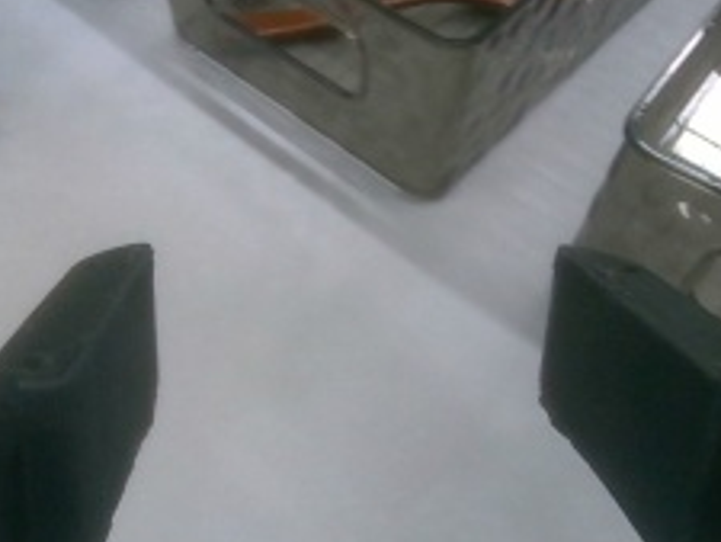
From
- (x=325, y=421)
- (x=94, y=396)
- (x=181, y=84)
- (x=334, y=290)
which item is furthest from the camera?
(x=181, y=84)

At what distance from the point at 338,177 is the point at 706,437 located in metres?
0.21

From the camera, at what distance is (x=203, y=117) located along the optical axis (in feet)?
0.93

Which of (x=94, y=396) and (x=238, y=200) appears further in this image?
(x=238, y=200)

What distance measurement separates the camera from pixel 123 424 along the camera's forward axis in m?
0.08

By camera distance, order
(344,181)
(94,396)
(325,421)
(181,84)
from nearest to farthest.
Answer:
(94,396), (325,421), (344,181), (181,84)

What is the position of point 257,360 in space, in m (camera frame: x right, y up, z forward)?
(-0.034, -0.030, 0.230)

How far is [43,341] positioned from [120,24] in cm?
28.1

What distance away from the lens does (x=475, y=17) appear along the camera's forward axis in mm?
317

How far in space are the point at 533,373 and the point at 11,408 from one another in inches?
7.56

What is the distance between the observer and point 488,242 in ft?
0.85

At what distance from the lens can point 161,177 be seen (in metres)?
0.27

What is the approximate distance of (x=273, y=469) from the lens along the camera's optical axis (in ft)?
0.69

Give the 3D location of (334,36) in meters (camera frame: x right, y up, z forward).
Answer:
(-0.012, 0.104, 0.306)

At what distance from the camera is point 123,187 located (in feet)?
0.86

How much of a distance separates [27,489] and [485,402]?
0.18 metres

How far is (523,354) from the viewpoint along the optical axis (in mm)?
237

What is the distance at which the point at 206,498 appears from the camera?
20.7 cm

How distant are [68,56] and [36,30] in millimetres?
26

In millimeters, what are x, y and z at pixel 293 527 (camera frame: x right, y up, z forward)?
(-20, -75, 204)

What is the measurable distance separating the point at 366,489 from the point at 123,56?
8.44 inches

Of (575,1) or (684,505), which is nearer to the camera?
(684,505)

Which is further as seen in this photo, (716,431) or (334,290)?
(334,290)
